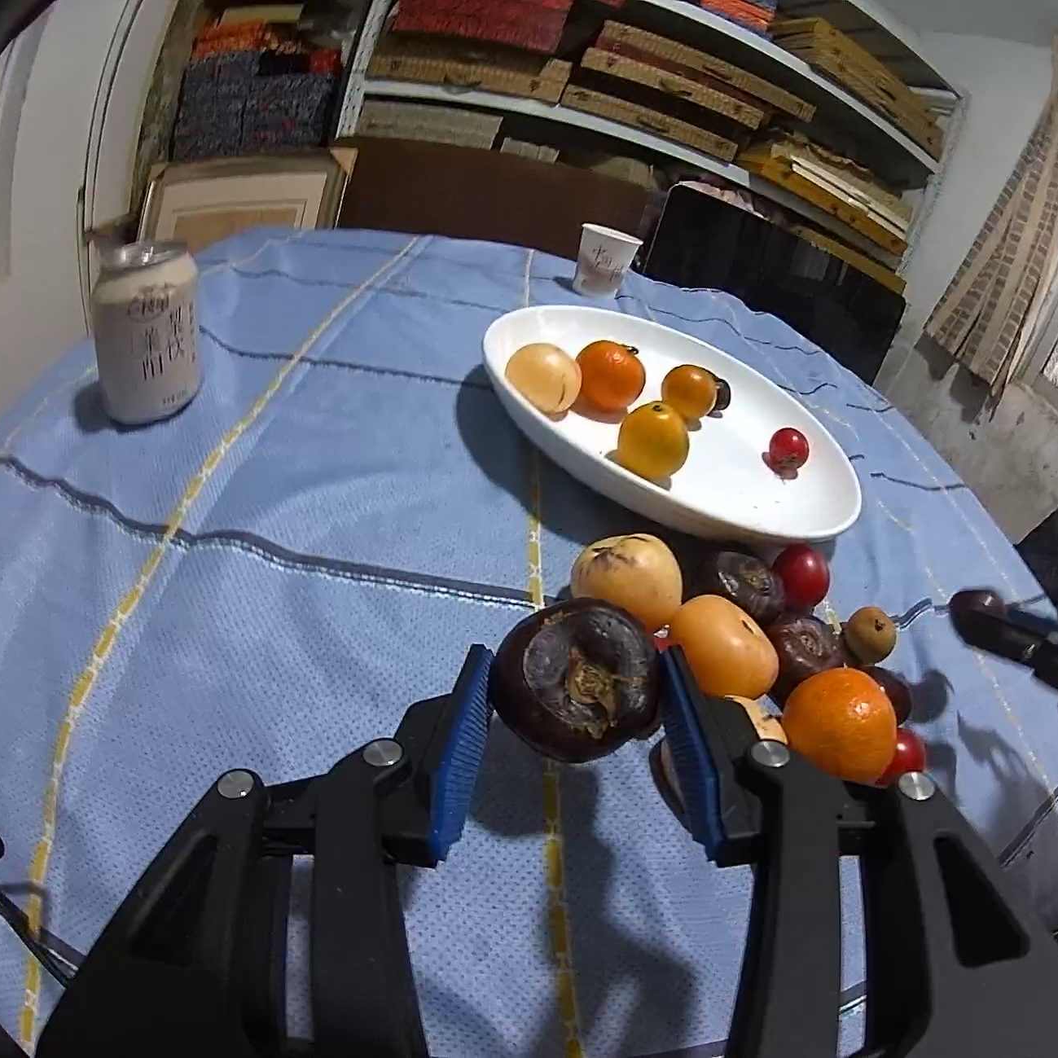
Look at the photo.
Along the camera's left-right direction, which way would the wrinkled dark-purple round fruit seen at (574,673) have to move to get farther from the red tomato seen at (801,567): left or right? Answer: left
Does the dark purple fruit seen at (742,577) fail to be farther from the lens than the wrinkled dark-purple round fruit seen at (574,673)? Answer: no
Could the gripper sweep through the whole left half of the photo and hit the dark purple fruit seen at (742,577)? Answer: no
Would an on-camera flash light the wrinkled dark-purple round fruit seen at (574,673) more strongly than the red tomato seen at (801,567)? Answer: yes
Claim one: the wrinkled dark-purple round fruit seen at (574,673) sits left of the red tomato seen at (801,567). Claim two: the wrinkled dark-purple round fruit seen at (574,673) sits right of the red tomato seen at (801,567). Which claim is false, the first claim or the second claim? Answer: the second claim
